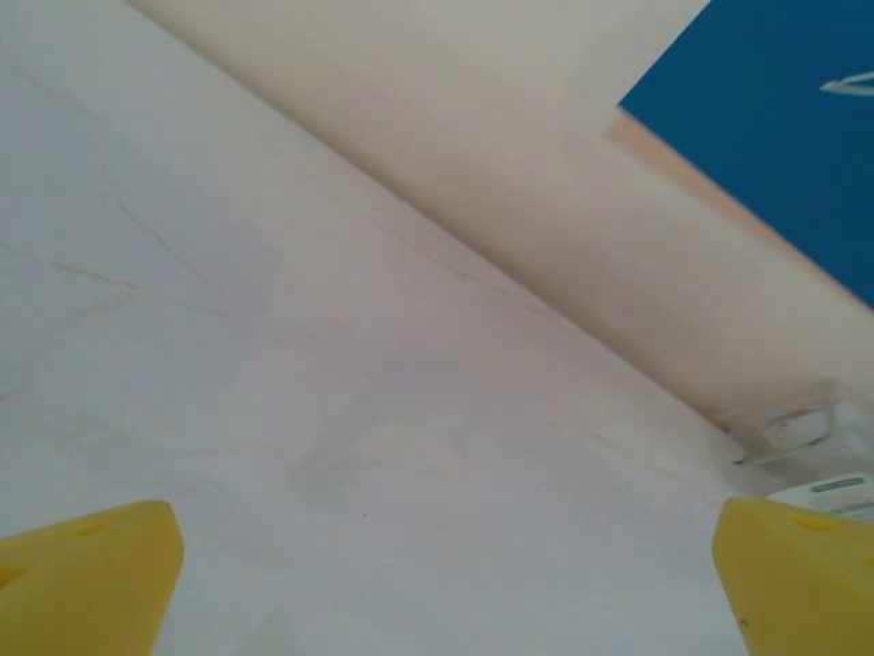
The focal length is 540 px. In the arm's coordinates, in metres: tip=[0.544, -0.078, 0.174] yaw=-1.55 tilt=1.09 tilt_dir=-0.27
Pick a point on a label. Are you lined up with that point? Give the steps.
Label: at (841, 495)
Going straight down, the gripper lands at: (260, 604)
Error right in the picture ≈ 0.322 m
Error up in the picture ≈ 0.066 m
Picture right, in the arm's axes = (cos(yaw), sin(yaw)) = (cos(-1.55), sin(-1.55)) = (0.021, -1.000)
Picture up, in the arm's axes = (-sin(yaw), cos(yaw)) = (1.000, 0.021)
Move = error right × picture right + error up × picture up = 0.322 × (0.021, -1.000) + 0.066 × (1.000, 0.021) = (0.073, -0.321) m
Target = tip + move = (0.544, -0.078) + (0.073, -0.321) = (0.617, -0.399) m
Distance to move = √(0.073² + (-0.321)²) = 0.329 m
Lined up (within 0.02 m)? 0.329 ≥ 0.02, so no
